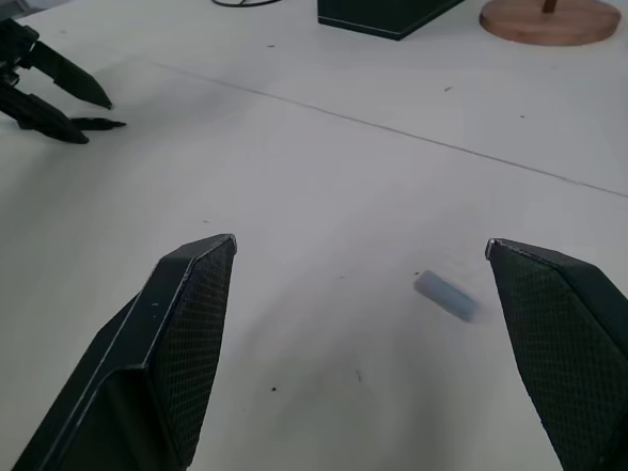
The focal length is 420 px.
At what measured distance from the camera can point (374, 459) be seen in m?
0.154

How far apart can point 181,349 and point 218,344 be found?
2.0 cm

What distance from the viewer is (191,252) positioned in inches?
3.20

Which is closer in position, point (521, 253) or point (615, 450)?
point (615, 450)

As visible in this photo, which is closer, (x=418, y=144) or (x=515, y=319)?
(x=515, y=319)

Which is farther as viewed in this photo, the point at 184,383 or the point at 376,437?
the point at 376,437

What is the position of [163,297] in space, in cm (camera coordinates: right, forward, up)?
(-2.4, 6.7, -1.0)

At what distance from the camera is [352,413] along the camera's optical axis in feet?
0.548

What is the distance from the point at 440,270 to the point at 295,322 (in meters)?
0.079

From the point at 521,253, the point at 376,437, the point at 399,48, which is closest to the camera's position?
the point at 521,253

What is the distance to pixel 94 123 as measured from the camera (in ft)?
1.161

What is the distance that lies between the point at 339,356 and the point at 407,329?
34mm

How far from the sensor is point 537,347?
0.267 ft

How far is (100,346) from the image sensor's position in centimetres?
6.0

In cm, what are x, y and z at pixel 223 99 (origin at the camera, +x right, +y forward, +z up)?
(-8.1, 37.2, 12.1)

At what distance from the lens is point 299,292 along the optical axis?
0.213 metres

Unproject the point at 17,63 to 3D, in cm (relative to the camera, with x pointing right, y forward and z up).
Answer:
(-22.9, 31.2, 13.3)

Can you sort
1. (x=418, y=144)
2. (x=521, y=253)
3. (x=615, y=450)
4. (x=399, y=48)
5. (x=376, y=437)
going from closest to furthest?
(x=615, y=450) → (x=521, y=253) → (x=376, y=437) → (x=418, y=144) → (x=399, y=48)

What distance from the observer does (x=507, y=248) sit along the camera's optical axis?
0.312 ft

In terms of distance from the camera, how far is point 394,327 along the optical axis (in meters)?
0.195

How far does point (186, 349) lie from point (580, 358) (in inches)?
2.51
